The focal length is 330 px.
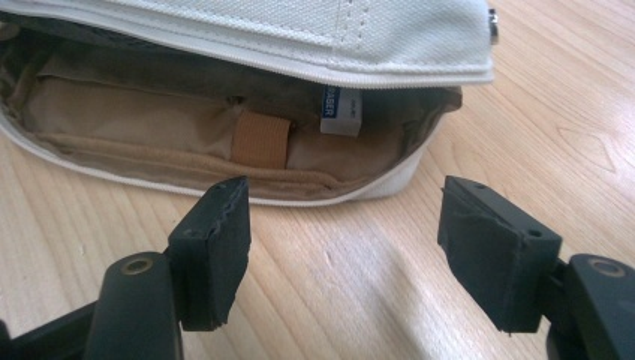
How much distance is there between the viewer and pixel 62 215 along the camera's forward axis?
0.145 metres

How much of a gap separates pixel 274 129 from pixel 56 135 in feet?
0.355

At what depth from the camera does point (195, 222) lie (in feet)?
0.234

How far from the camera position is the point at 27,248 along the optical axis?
0.138m

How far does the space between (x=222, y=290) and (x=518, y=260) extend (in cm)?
6.3

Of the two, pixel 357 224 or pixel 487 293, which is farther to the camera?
pixel 357 224

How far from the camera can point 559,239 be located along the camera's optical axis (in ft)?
0.214

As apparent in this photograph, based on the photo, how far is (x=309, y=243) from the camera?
13.8 cm

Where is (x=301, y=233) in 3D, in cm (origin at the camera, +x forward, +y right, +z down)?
(14.0, -0.7, 2.3)

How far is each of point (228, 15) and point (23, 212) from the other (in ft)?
0.440

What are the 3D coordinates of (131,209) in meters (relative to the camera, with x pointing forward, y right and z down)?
(0.146, -0.084, 0.013)

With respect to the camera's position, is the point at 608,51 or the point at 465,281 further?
the point at 608,51

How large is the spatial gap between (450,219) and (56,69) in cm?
20.8

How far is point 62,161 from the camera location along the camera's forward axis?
0.498 ft

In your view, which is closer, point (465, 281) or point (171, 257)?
point (171, 257)

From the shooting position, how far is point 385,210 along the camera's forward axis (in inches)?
5.69

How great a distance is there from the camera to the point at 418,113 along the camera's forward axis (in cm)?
14.3

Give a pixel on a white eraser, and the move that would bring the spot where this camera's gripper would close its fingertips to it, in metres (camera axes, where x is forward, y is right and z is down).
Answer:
(340,111), offset (0.034, 0.002, -0.037)
